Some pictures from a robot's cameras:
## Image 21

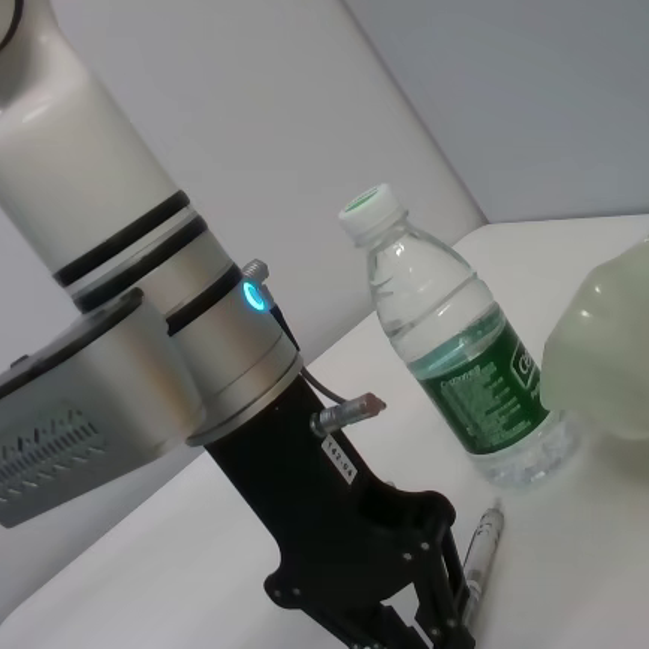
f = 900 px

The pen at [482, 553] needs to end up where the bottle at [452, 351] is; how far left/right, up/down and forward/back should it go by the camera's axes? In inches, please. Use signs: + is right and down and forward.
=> (-1, -4, +1)
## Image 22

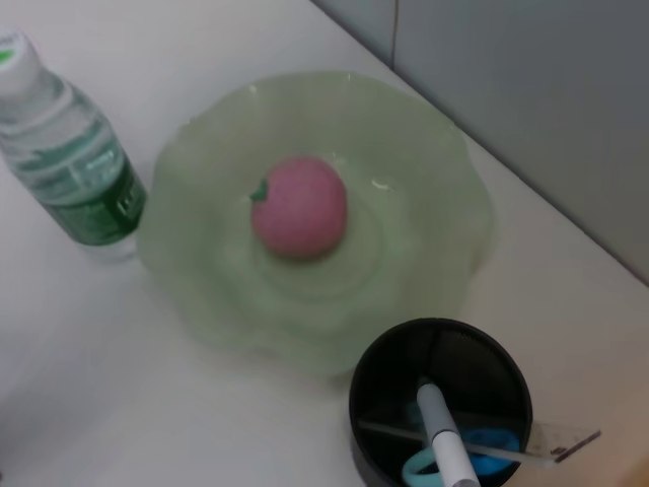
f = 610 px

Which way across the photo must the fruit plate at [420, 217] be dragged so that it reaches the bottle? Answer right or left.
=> left
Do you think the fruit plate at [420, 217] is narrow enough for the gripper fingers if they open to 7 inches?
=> no
